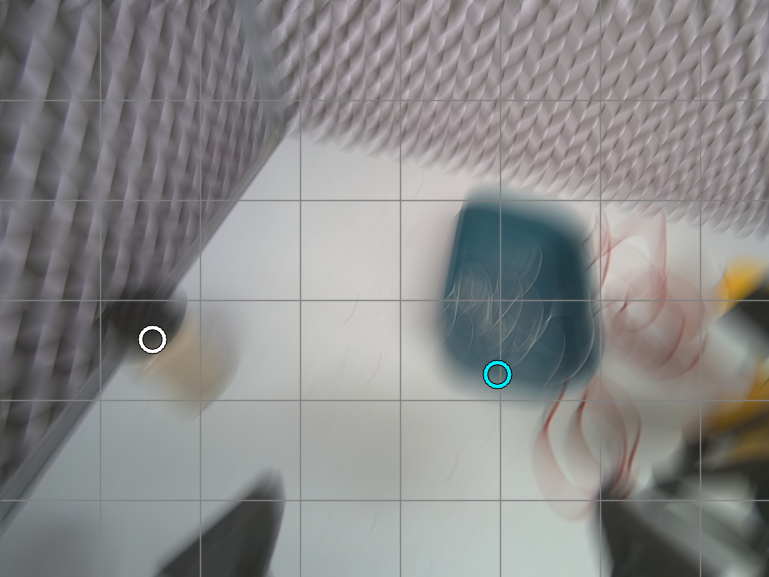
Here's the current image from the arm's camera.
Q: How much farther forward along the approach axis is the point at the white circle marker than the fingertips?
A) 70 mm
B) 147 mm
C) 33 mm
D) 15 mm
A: B)
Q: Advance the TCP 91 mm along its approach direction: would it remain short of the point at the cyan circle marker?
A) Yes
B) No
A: A)
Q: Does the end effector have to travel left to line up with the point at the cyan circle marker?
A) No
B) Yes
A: A)
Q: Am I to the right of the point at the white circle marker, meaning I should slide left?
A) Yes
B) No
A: A)
